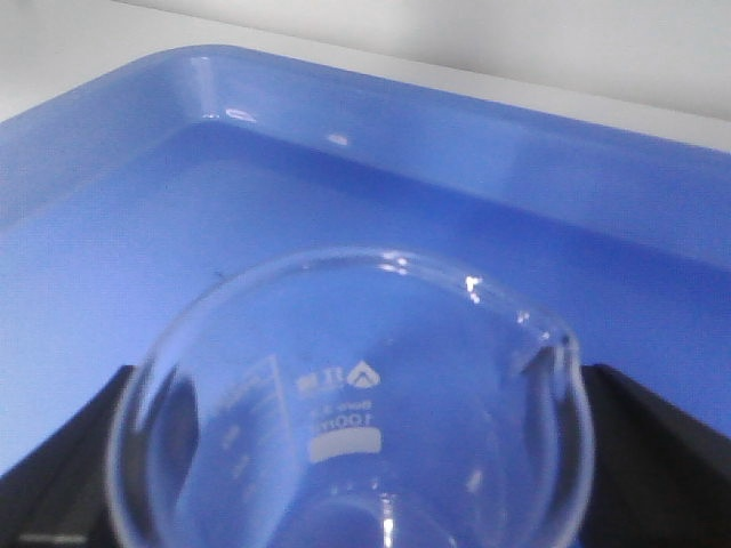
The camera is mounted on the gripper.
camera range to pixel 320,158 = 0.26 meters.
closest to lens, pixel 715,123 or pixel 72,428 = Pixel 72,428.
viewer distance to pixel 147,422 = 0.08 meters.
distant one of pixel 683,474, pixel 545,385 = Pixel 545,385.
